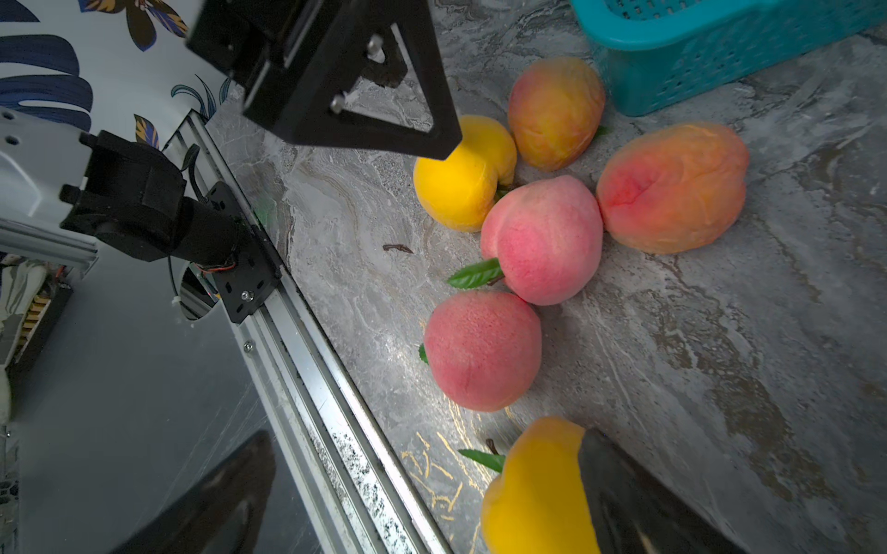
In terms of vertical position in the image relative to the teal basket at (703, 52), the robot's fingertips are further down.
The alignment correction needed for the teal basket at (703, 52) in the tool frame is 15.5 cm right and 11.3 cm up.
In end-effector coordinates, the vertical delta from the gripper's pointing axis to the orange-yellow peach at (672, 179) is 5.6 cm up.
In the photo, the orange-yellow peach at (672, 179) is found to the right of the gripper.
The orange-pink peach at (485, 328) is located 9.1 cm from the end effector's fingertips.
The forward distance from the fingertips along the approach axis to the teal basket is 14.9 cm.
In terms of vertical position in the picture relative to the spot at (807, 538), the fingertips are further up.
